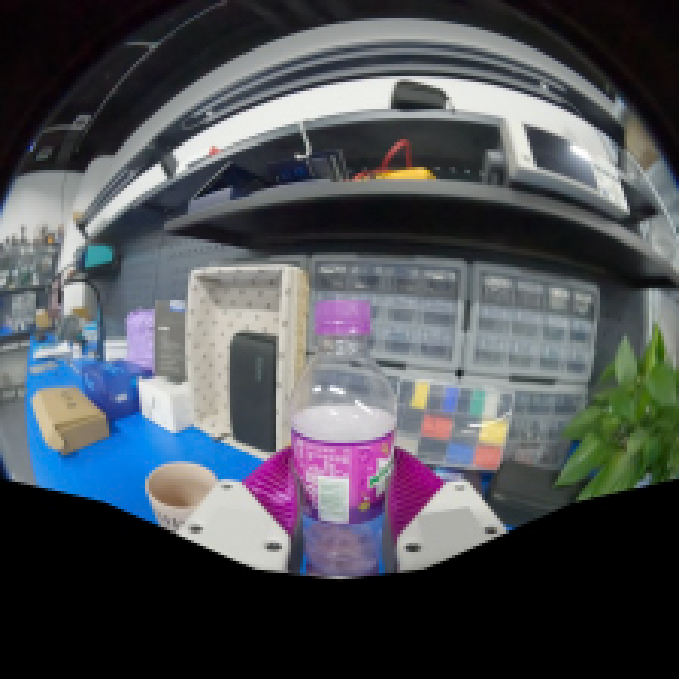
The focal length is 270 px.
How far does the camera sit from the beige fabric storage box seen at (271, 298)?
19.4 in
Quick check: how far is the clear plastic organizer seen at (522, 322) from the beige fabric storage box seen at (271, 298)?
17.9 in
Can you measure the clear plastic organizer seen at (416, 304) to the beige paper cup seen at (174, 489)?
17.8 in
